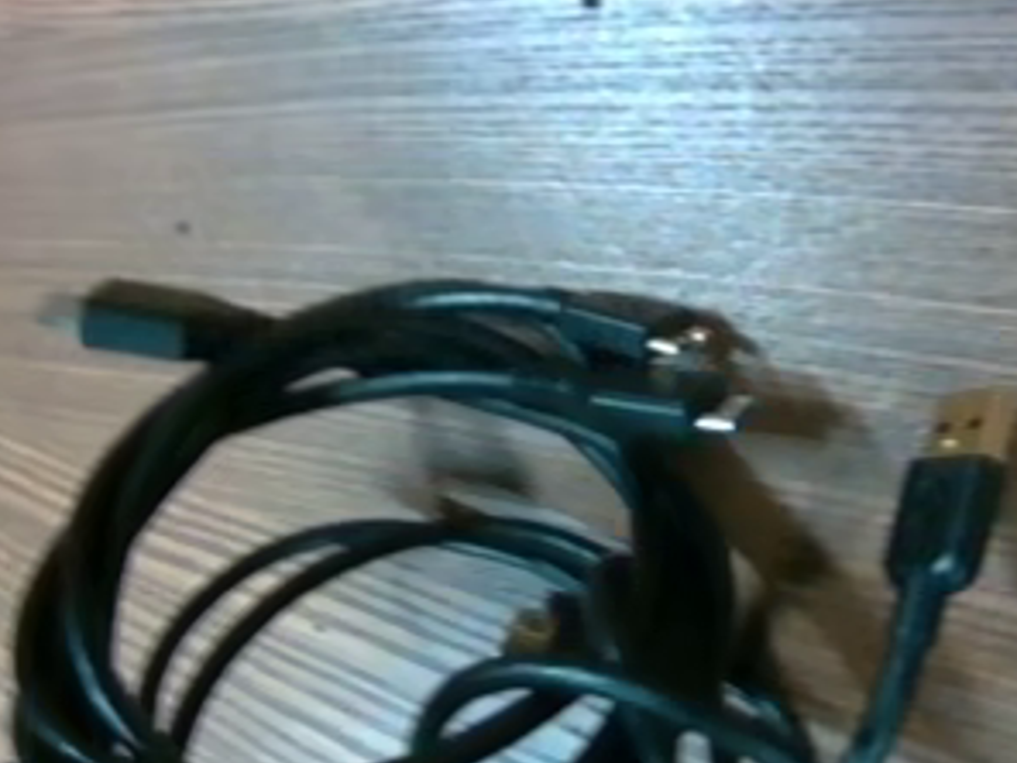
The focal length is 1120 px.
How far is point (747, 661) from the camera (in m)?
0.213
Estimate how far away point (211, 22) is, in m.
0.259
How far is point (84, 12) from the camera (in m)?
0.285
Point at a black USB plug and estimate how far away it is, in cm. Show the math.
Position in the image: (953, 479)
Endpoints: (905, 476), (998, 499)
Size in the image = √((998 − 905)² + (499 − 476)²) = 96 px
True size ≈ 1.4 cm
Distance = focal length × true size / size in the image = 1120 × 1.4 / 96 = 16.3 cm
